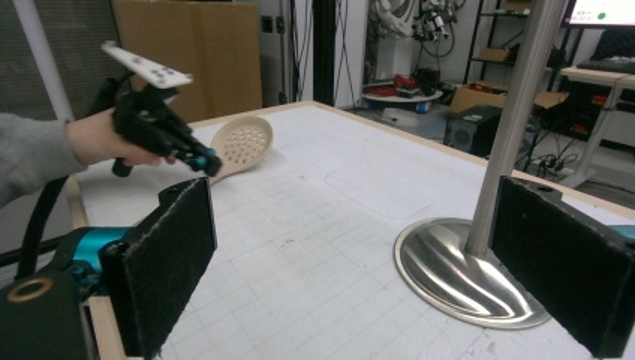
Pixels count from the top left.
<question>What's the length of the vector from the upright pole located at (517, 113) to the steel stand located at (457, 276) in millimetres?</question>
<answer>That's roughly 148mm.</answer>
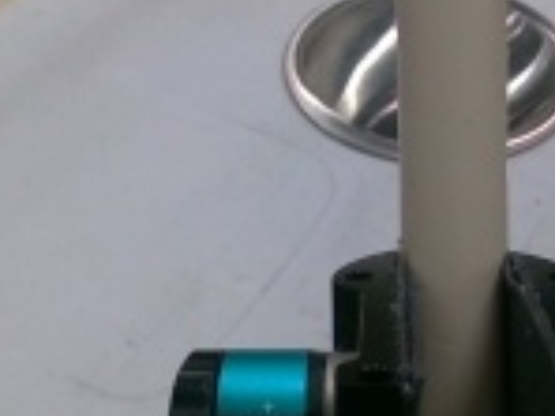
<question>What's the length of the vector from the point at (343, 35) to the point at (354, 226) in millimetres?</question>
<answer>That's roughly 129mm.</answer>
